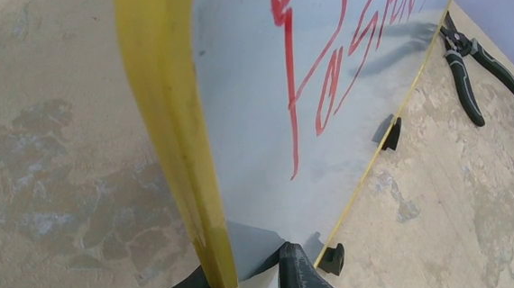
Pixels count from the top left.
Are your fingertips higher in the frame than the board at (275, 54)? No
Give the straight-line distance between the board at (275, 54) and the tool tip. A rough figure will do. Roughly 7 cm
